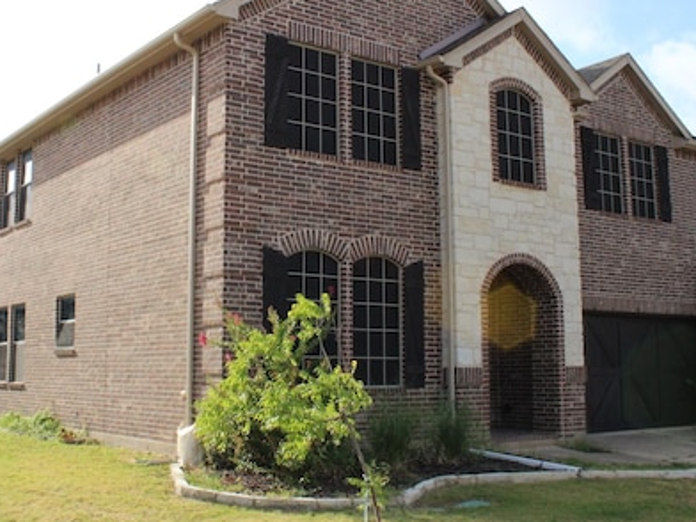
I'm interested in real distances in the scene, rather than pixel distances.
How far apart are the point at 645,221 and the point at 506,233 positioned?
4720 mm

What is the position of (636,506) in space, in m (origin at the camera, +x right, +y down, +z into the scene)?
(3.01, 2.57, 9.84)

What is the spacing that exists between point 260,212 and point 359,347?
2.43 metres

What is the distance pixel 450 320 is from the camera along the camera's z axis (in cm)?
1347

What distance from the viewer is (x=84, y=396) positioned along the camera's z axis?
15.1m

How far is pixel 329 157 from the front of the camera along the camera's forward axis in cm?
1284

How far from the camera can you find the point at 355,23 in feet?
44.2

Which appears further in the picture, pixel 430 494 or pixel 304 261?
pixel 304 261

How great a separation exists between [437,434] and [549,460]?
68.3 inches

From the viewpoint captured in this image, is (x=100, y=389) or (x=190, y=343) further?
(x=100, y=389)

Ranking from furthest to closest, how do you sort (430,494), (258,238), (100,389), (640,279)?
(640,279) → (100,389) → (258,238) → (430,494)

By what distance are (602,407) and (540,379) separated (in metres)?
2.17

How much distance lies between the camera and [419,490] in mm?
10060

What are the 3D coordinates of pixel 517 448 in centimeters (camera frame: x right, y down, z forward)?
(248, 275, 1367)

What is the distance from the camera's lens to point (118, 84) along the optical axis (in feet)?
48.8

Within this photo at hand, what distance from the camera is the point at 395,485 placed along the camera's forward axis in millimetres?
10311

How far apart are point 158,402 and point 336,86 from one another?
526 centimetres

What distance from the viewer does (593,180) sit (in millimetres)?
16985

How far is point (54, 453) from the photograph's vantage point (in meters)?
13.0

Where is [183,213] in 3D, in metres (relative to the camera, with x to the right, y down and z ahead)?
(-2.35, -0.67, 12.81)

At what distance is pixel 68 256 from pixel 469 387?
25.2 feet

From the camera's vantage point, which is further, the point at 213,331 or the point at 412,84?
the point at 412,84

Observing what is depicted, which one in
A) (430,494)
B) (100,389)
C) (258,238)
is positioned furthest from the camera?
(100,389)
